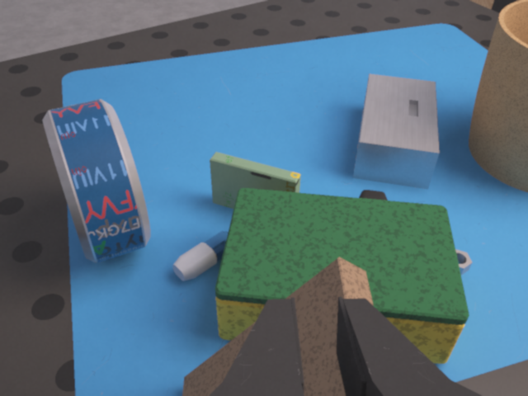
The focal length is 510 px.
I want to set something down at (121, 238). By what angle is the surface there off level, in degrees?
around 82°

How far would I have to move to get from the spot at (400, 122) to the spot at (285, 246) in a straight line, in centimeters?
around 14.8 cm

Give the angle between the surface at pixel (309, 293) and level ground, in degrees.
around 53°

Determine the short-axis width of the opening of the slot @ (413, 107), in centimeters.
around 0.6 cm

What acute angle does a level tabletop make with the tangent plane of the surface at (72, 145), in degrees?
around 25°

